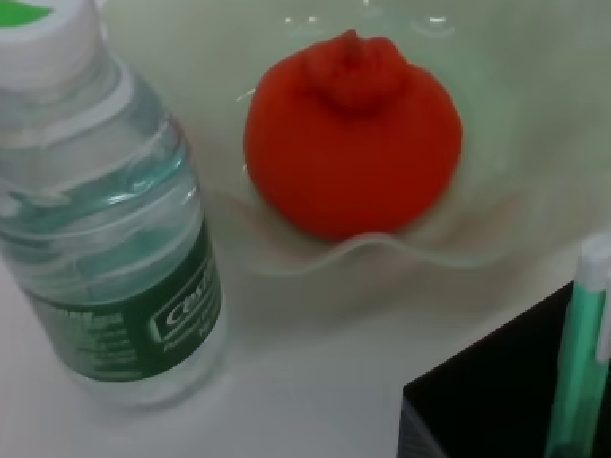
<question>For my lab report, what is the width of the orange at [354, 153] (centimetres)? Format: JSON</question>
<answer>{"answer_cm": 8.3}</answer>
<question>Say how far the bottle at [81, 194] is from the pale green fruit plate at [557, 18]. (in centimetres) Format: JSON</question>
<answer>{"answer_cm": 24.3}</answer>
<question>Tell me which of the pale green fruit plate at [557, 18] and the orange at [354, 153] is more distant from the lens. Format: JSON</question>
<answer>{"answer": "pale green fruit plate"}</answer>
